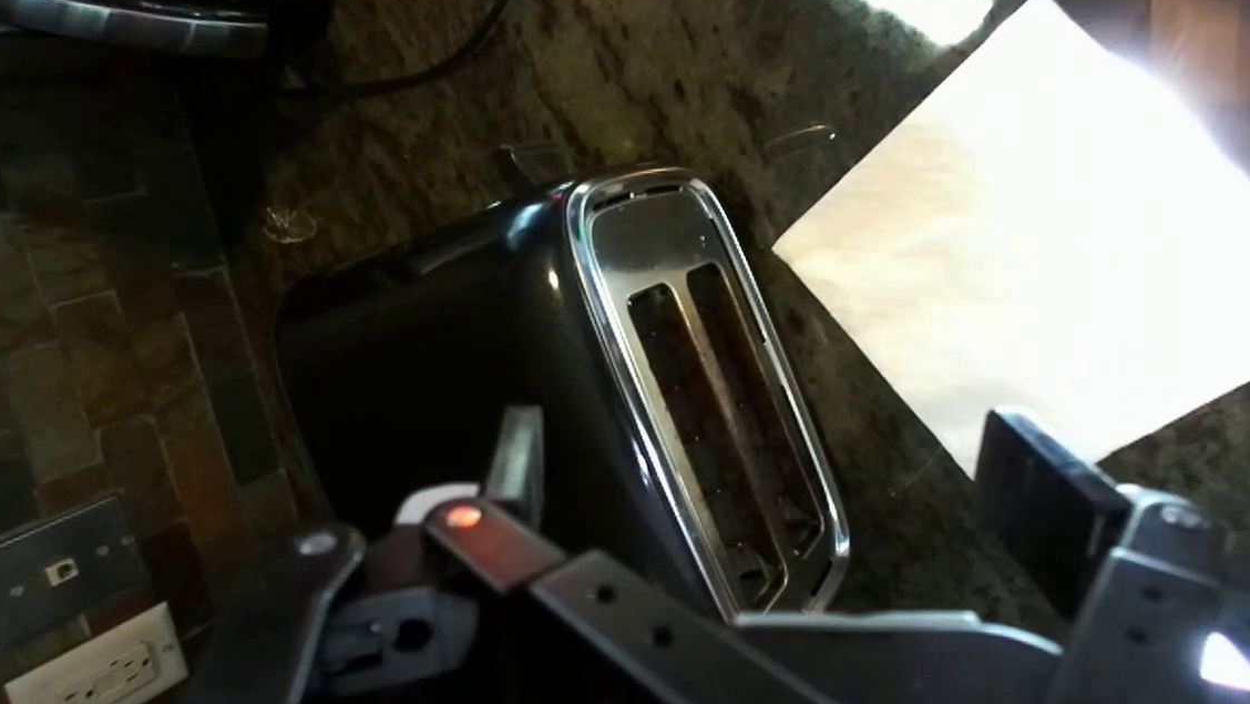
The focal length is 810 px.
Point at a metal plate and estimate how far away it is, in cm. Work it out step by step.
Location: (31, 575)
Endpoints: (29, 525), (66, 617)
Span in pixels = √((66 − 29)² + (617 − 525)²) = 99 px
Actual span ≈ 8.0 cm
Distance from the camera = focal length × actual span / span in pixels = 810 × 8.0 / 99 = 65.5 cm
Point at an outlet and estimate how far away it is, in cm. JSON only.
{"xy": [90, 686], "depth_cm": 64.6}
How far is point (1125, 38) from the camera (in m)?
0.295
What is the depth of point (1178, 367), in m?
0.315
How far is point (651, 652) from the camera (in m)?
0.083
